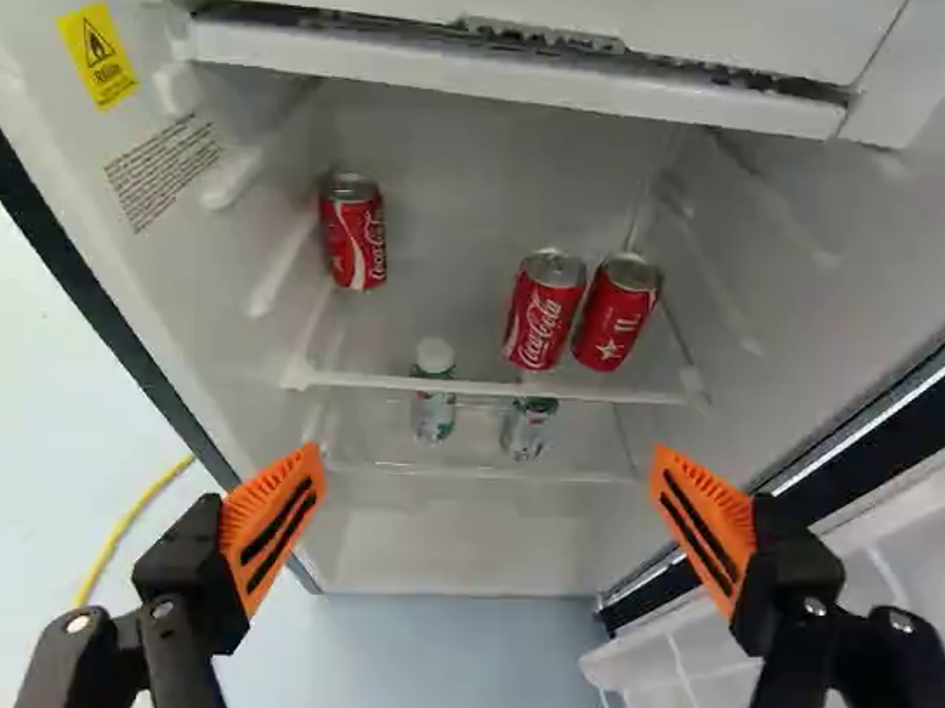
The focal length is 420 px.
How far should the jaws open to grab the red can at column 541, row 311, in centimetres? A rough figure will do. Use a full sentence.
Width-wise, the red can at column 541, row 311 comes in at 6 centimetres.
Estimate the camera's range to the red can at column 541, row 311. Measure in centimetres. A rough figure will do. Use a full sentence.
Along the camera's viewing axis, the red can at column 541, row 311 is 35 centimetres out.
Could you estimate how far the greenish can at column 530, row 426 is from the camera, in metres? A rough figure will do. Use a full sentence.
Along the camera's viewing axis, the greenish can at column 530, row 426 is 0.48 metres out.
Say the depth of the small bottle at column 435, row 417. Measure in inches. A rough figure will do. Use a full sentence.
Along the camera's viewing axis, the small bottle at column 435, row 417 is 20 inches out.
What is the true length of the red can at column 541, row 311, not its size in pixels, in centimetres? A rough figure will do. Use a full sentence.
The maximum extent of the red can at column 541, row 311 is roughly 11 centimetres.
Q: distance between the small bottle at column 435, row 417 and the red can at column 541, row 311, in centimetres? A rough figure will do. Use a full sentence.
The small bottle at column 435, row 417 and the red can at column 541, row 311 are 22 centimetres apart.
